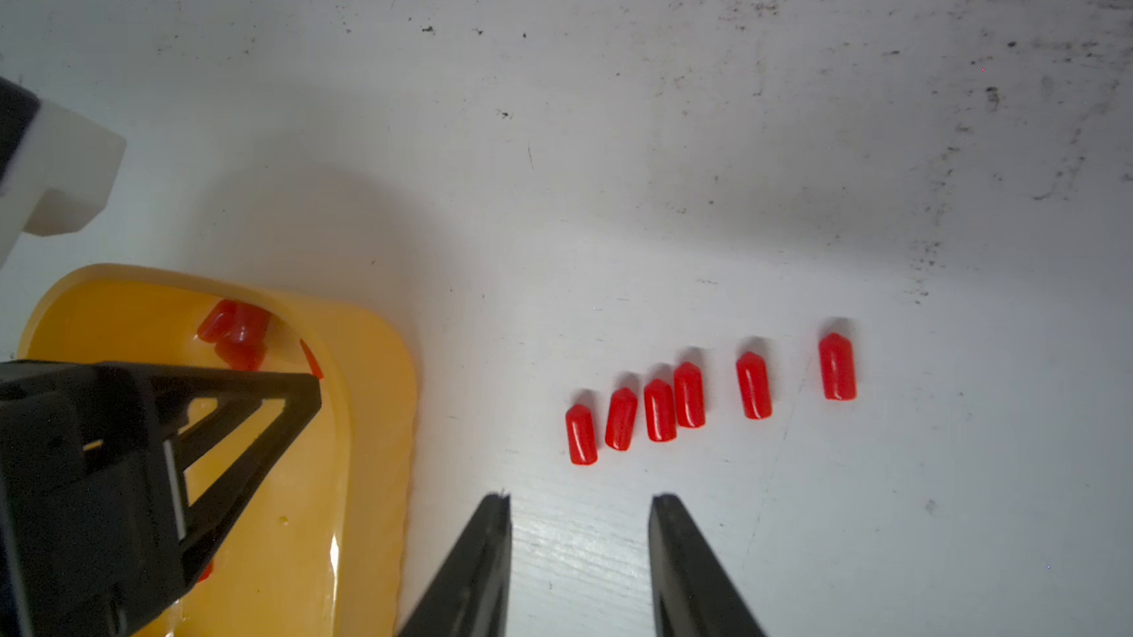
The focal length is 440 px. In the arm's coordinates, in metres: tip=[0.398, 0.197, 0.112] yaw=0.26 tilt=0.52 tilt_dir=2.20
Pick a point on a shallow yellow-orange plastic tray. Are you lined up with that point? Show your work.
Shallow yellow-orange plastic tray: at (295, 599)
Going straight down, the gripper lands at: (618, 400)
Error right in the image ≈ -0.165 m
Error up in the image ≈ -0.106 m
Image right, in the arm's axes = (cos(yaw), sin(yaw)) = (cos(0.26), sin(0.26)) = (0.966, 0.257)
Image up, in the arm's axes = (-sin(yaw), cos(yaw)) = (-0.257, 0.966)
Move = error right * image right + error up * image up = -0.165 * (0.966, 0.257) + (-0.106) * (-0.257, 0.966) = (-0.132, -0.145) m
Target = tip + move = (0.398, 0.197) + (-0.132, -0.145) = (0.266, 0.052) m
Length of the move = sqrt((-0.132)^2 + (-0.145)^2) = 0.196 m
Lined up (within 0.02 m)? 0.196 >= 0.02, so no
